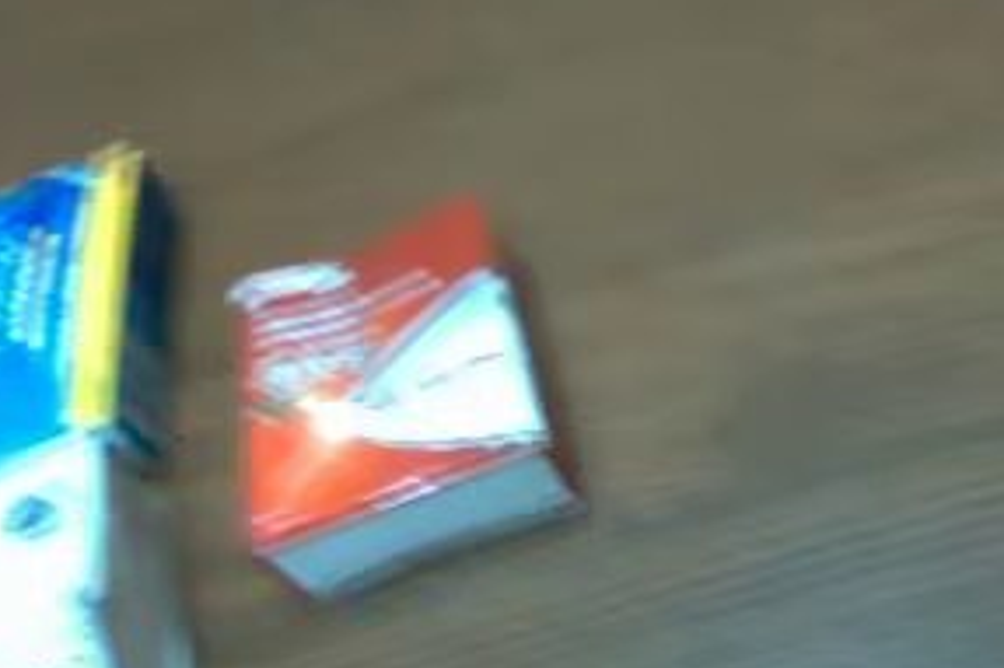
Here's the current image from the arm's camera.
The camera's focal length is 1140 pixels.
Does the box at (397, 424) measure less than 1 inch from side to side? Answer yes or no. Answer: No
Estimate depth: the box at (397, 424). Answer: ~10.3 inches
